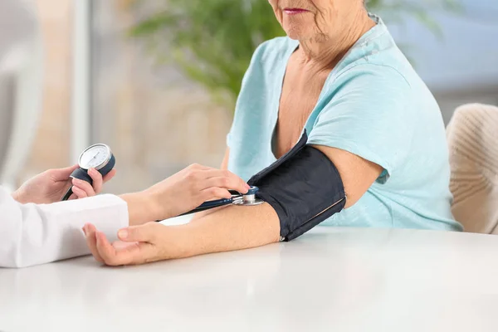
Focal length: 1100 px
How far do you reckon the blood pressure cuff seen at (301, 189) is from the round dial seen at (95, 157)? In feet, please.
1.1 ft
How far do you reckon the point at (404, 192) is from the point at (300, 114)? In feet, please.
0.8 ft
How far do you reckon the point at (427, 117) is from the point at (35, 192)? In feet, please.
2.3 ft
